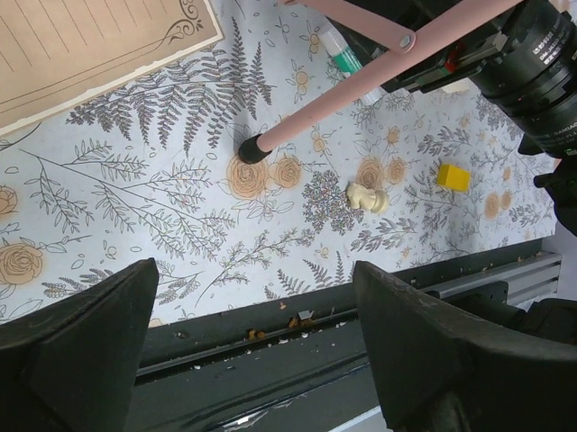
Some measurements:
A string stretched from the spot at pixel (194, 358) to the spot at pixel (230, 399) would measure 5.3 cm.
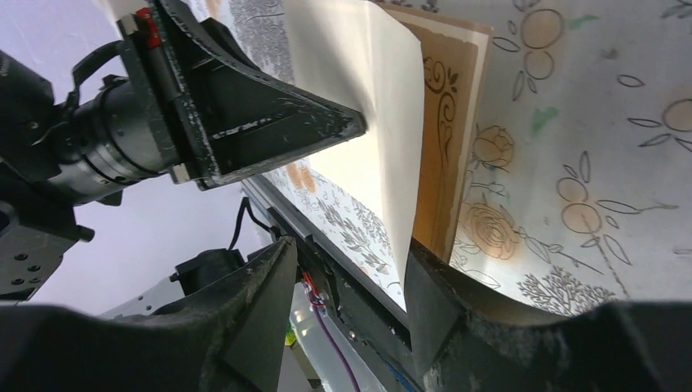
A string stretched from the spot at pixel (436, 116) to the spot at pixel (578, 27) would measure 5.6 cm.
